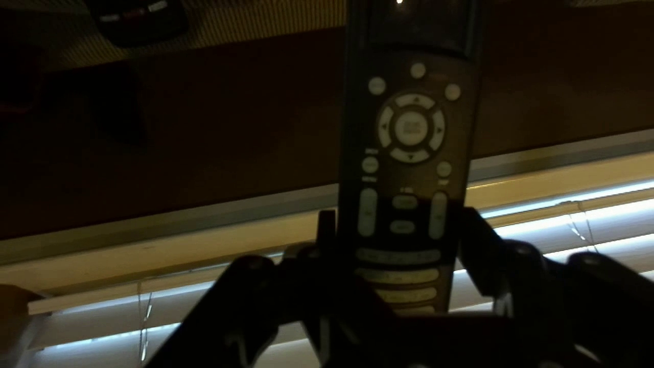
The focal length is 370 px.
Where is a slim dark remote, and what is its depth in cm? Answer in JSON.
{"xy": [412, 77], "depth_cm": 12.6}
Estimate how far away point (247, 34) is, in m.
0.393
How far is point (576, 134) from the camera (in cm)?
53.6
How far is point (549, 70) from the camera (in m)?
0.520
